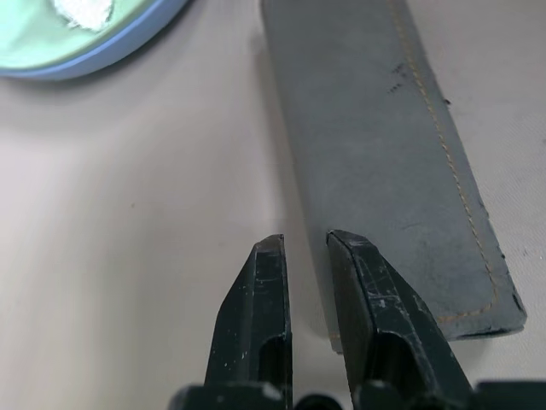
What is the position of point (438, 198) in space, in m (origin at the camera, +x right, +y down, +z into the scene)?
(0.049, -0.002, 0.099)

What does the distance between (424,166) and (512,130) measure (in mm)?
44

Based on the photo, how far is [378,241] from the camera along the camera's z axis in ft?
0.326

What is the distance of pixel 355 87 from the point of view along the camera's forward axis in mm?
116

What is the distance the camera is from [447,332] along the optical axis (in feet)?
0.285

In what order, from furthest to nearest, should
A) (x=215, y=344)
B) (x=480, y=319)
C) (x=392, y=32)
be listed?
1. (x=392, y=32)
2. (x=480, y=319)
3. (x=215, y=344)

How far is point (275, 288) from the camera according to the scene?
72 mm

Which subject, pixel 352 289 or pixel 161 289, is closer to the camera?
pixel 352 289

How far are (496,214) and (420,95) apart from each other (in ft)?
0.161

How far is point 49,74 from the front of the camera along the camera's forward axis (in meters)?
0.173

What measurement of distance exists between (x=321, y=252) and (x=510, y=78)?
0.315 ft

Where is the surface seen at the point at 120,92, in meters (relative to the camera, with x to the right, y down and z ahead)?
(-0.082, -0.061, 0.179)

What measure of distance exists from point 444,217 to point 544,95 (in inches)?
2.62

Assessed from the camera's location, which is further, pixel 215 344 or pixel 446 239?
pixel 446 239

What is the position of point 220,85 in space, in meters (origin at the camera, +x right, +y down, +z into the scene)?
(-0.025, -0.058, 0.160)

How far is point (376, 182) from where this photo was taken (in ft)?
0.343

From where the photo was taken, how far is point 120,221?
6.17 inches

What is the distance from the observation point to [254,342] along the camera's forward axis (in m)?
0.061

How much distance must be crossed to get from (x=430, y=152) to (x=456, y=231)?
0.026m

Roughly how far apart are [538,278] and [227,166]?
0.394ft

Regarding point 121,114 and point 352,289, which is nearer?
point 352,289

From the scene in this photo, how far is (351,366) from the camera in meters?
0.074

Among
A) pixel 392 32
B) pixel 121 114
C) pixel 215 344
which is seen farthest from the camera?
pixel 121 114
